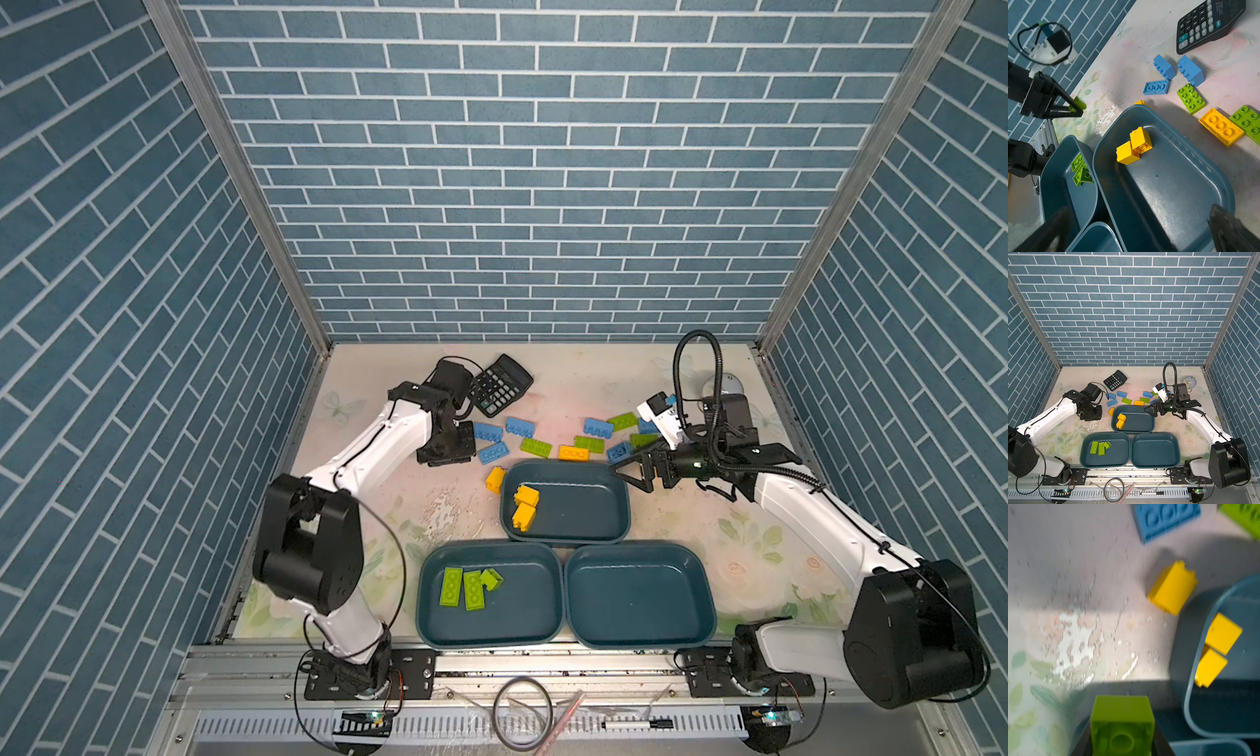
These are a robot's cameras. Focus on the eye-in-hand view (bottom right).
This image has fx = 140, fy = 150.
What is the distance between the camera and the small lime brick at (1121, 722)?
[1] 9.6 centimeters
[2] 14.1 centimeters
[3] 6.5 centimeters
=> 3
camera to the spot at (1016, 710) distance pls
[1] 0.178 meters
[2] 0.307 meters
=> 1
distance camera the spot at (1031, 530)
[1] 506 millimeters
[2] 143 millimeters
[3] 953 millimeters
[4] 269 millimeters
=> 2
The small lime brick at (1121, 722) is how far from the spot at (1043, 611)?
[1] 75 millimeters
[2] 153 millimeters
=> 2
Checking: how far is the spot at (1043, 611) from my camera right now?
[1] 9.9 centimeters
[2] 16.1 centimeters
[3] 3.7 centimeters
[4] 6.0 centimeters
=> 2
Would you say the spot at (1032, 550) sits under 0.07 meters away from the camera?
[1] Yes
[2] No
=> 2
